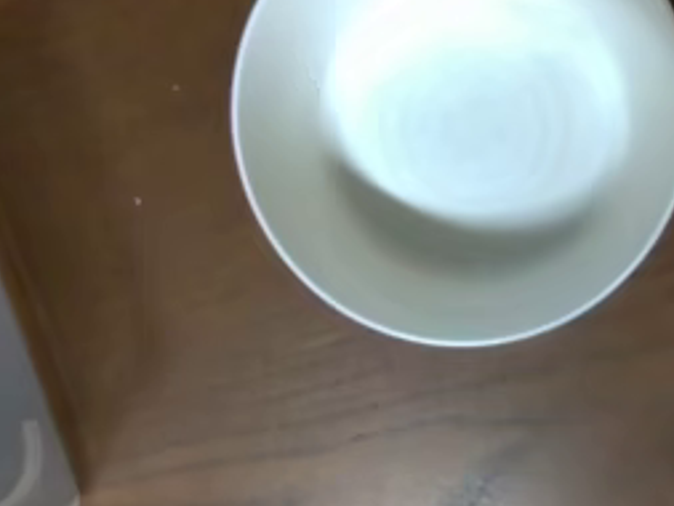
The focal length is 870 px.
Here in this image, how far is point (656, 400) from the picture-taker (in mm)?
262

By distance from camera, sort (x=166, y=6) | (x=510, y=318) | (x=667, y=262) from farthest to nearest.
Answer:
(x=166, y=6), (x=667, y=262), (x=510, y=318)

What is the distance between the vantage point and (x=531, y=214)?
0.866 ft

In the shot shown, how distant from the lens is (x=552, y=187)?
262 mm

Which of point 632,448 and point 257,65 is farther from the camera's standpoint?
point 632,448

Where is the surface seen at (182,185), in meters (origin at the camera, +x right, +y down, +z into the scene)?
(-0.048, -0.021, 0.294)

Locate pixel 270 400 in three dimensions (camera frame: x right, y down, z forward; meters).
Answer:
(-0.021, 0.049, 0.294)

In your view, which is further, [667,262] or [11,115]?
[11,115]

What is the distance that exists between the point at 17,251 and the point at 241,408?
9.0cm

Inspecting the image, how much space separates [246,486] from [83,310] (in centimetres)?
8.0

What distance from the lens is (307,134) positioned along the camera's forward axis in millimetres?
266

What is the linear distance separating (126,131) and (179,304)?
0.190 feet

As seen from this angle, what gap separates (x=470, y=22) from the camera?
0.263m

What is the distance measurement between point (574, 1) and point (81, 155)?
0.538 ft

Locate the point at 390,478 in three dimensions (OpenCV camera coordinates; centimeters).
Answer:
(1.8, 7.5, 28.6)

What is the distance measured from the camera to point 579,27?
0.830 ft

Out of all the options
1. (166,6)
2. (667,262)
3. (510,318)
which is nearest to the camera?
(510,318)

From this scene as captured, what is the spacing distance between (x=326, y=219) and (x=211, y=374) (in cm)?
7.2

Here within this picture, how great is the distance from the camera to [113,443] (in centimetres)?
30.9

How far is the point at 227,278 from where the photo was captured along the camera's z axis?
0.293m

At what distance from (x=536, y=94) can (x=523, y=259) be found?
1.99 inches

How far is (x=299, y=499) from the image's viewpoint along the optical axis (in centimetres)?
29.5
